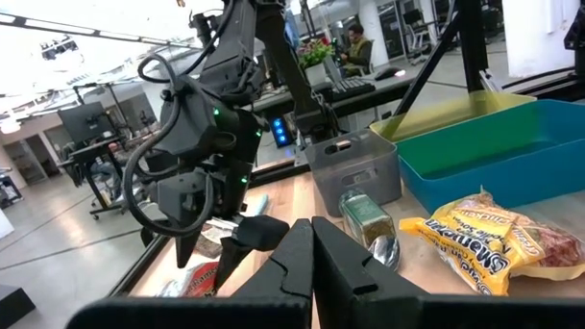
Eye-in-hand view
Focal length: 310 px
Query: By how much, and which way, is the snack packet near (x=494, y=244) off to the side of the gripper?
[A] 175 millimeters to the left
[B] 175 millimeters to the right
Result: B
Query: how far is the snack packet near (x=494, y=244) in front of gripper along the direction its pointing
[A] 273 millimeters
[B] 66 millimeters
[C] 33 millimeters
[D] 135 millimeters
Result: D
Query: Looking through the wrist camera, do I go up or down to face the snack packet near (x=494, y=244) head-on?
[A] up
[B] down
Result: B
